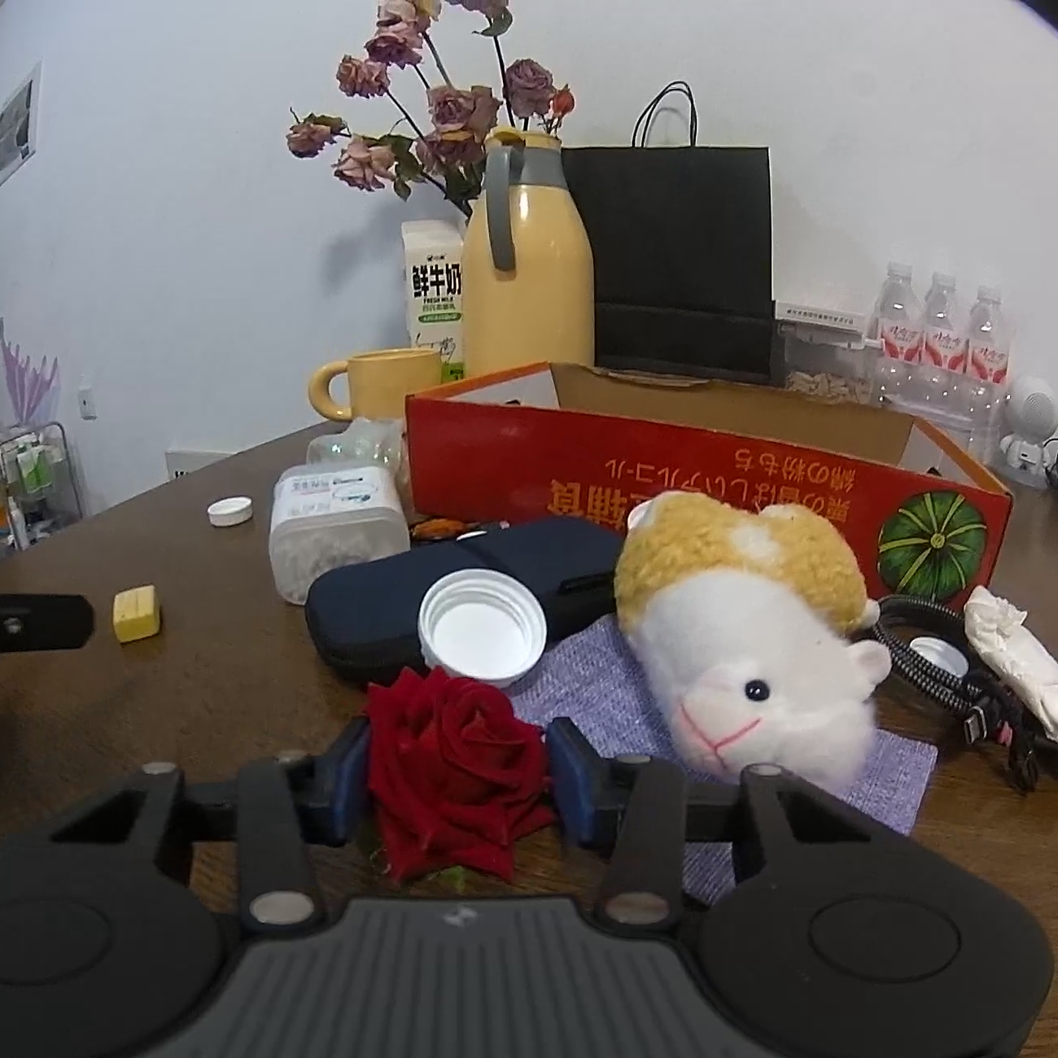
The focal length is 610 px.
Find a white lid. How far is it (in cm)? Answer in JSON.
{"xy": [481, 622], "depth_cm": 19.6}
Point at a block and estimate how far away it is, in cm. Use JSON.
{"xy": [135, 614], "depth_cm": 24.9}
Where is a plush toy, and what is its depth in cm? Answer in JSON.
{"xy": [745, 642], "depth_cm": 14.9}
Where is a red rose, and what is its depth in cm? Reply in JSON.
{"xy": [452, 732], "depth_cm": 12.9}
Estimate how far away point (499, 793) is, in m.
0.126
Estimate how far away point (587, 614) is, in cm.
23.3
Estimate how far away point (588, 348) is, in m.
0.584
